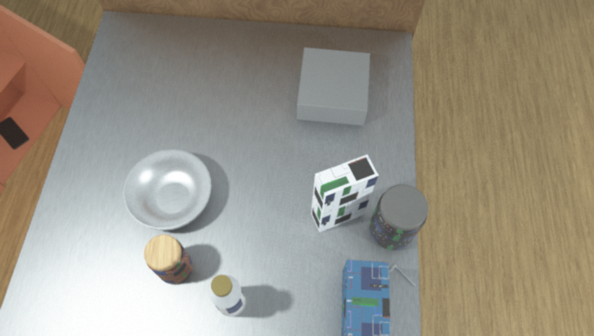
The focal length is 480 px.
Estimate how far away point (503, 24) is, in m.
2.177
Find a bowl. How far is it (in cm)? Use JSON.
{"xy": [167, 190], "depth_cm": 88.9}
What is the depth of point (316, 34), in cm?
106.4
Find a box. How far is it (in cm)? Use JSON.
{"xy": [342, 192], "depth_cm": 72.5}
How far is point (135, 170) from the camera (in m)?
0.862
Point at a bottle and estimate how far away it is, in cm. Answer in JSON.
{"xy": [227, 295], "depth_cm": 69.6}
